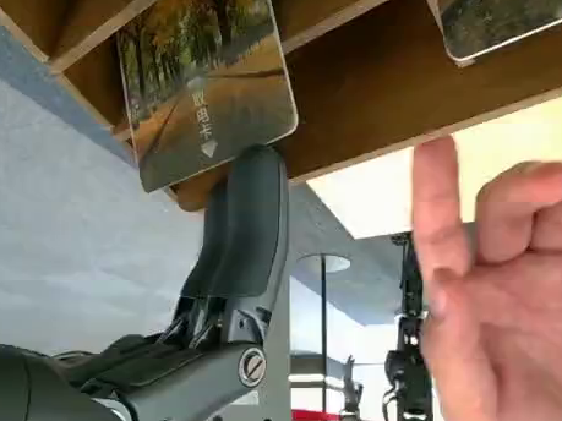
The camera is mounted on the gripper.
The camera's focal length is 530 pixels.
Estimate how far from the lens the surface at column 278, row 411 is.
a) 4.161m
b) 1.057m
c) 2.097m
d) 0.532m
b
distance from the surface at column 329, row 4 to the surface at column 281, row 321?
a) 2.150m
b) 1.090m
b
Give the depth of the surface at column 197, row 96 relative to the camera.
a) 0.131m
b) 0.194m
a
